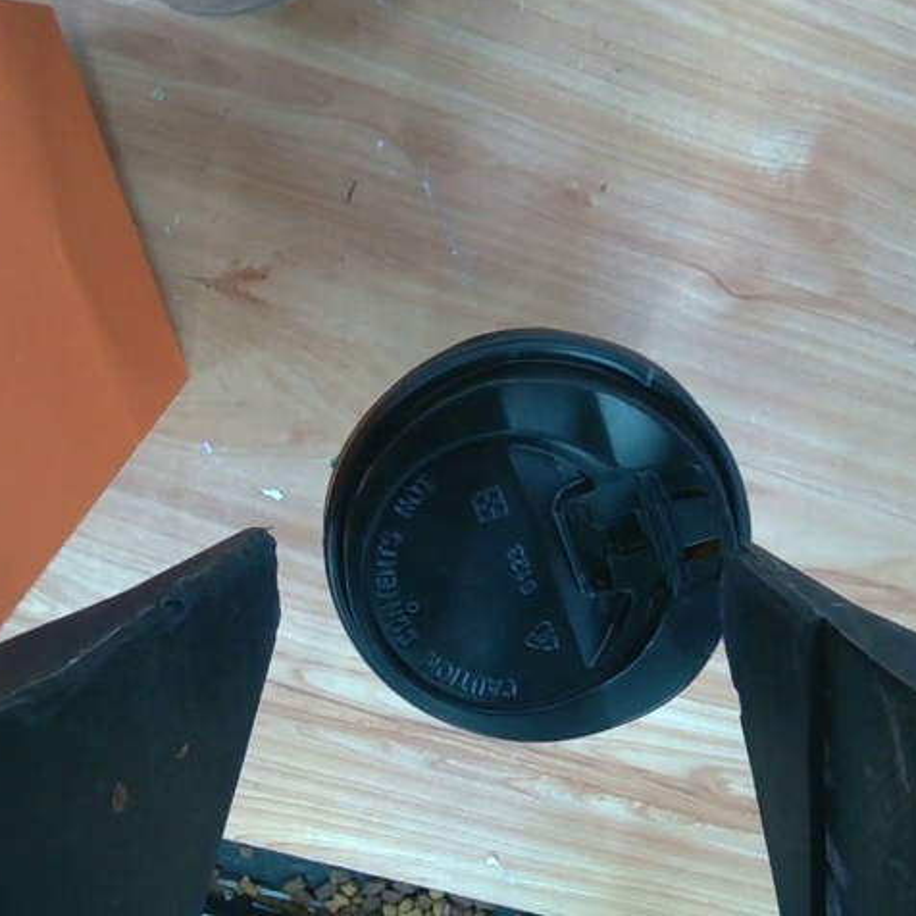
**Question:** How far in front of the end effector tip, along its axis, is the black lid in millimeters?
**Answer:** roughly 13 mm

